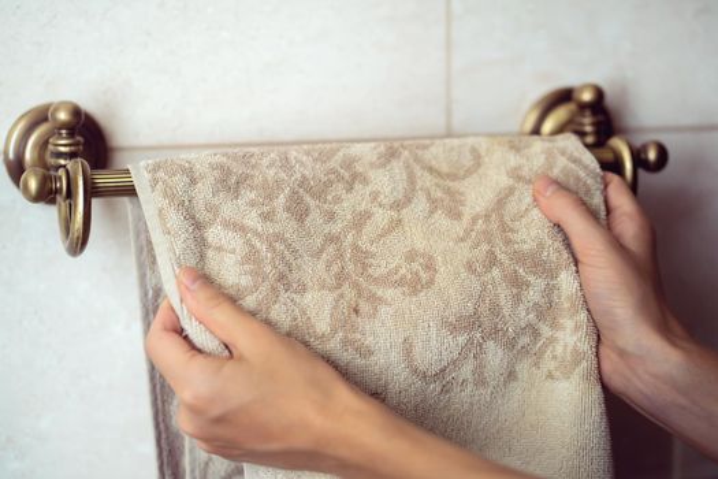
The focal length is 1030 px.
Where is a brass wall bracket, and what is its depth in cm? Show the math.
Location: (594, 130)
Edges: (539, 99), (659, 170)
Apparent span = sqrt((659 - 539)^2 + (170 - 99)^2) = 139 px
Actual span: about 9.5 cm
Depth = focal length * actual span / apparent span = 1030 * 9.5 / 139 = 70.4 cm
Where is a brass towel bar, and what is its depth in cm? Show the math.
Location: (81, 155)
Edges: (10, 166), (661, 144)
Apparent span = sqrt((661 - 10)^2 + (166 - 144)^2) = 651 px
Actual span: about 39.6 cm
Depth = focal length * actual span / apparent span = 1030 * 39.6 / 651 = 62.7 cm
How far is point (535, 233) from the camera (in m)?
0.609
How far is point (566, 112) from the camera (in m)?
0.713
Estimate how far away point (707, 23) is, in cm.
73.7
